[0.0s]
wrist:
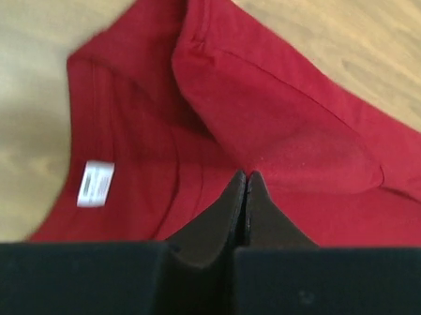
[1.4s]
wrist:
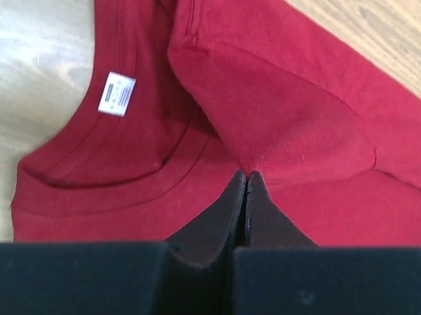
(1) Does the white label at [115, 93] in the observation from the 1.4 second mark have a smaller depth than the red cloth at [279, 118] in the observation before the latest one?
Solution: Yes
